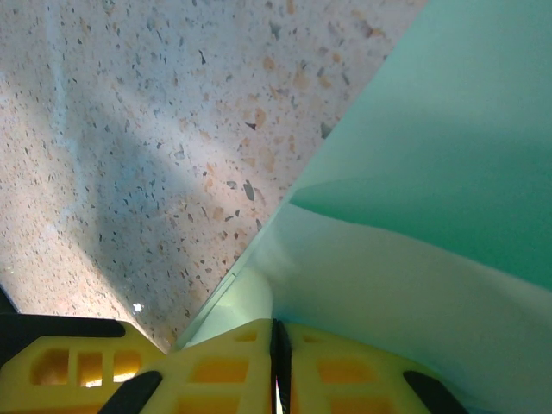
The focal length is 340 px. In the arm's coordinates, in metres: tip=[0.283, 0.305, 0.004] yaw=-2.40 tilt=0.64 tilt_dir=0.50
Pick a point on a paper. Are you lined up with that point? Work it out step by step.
Paper: at (414, 285)
Where the gripper would land if lowered straight down: (282, 335)
Offset right in the image: about 0.033 m
Offset up in the image: about 0.028 m
Image right, in the arm's axes = (cos(yaw), sin(yaw)) = (cos(-2.40), sin(-2.40)) = (-0.737, -0.675)
Image up, in the arm's axes = (-sin(yaw), cos(yaw)) = (0.675, -0.737)
Move = offset right * image right + offset up * image up = 0.033 * (-0.737, -0.675) + 0.028 * (0.675, -0.737) = (-0.005, -0.043) m
Goal = tip + move = (0.283, 0.305) + (-0.005, -0.043) = (0.278, 0.262) m
Distance to move = sqrt((-0.005)^2 + (-0.043)^2) = 0.043 m
Lined up (within 0.02 m)? 0.043 >= 0.02, so no
